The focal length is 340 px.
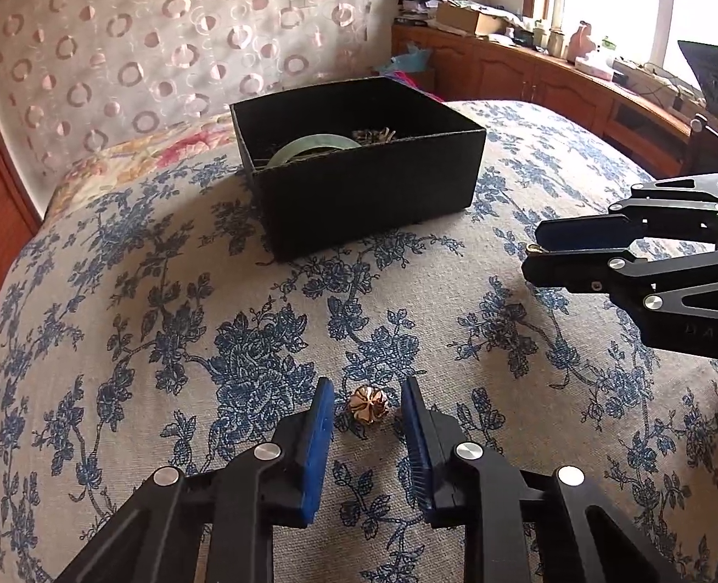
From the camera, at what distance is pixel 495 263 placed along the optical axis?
0.18 metres

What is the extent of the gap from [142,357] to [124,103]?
6.634 feet

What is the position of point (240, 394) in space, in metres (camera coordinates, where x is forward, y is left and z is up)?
(0.131, 0.050, -0.043)

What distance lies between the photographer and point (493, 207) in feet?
0.69

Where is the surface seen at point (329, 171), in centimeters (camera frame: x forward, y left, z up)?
(14.8, 1.4, 5.5)

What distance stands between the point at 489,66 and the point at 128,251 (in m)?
1.71

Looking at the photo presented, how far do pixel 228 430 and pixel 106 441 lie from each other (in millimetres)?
67

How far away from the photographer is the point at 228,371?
13.8 centimetres

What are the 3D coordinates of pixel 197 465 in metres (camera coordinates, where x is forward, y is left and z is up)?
(0.110, 0.065, -0.068)

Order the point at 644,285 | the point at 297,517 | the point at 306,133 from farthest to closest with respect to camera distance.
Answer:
the point at 306,133, the point at 644,285, the point at 297,517

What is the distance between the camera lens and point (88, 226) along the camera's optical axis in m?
0.22

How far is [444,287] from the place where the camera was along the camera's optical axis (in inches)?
6.52

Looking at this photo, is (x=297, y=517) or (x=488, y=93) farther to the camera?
(x=488, y=93)

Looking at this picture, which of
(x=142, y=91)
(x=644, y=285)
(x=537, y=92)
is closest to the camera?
(x=644, y=285)

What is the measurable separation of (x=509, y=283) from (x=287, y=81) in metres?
2.10

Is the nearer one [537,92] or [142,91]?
[537,92]

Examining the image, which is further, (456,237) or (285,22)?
(285,22)

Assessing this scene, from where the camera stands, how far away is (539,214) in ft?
0.68

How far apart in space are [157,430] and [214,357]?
0.04 metres

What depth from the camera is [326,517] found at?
9.9 cm

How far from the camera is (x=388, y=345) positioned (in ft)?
0.48

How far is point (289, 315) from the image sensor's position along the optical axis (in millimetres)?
157
